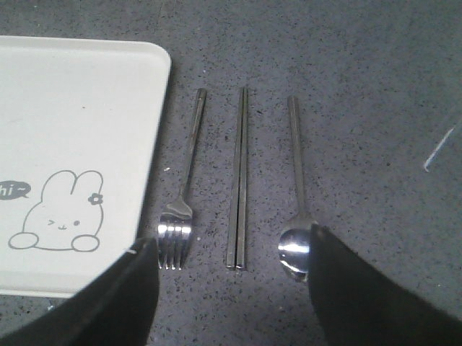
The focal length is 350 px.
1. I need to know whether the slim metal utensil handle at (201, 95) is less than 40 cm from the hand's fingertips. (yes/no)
yes
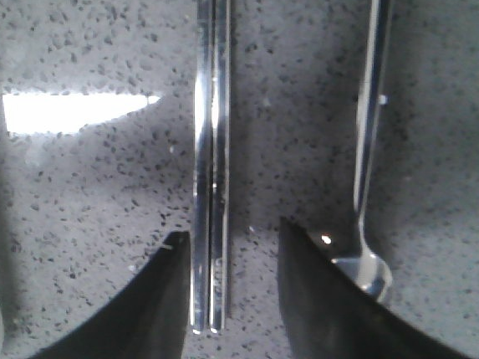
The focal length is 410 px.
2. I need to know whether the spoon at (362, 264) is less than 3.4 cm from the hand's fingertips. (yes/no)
no
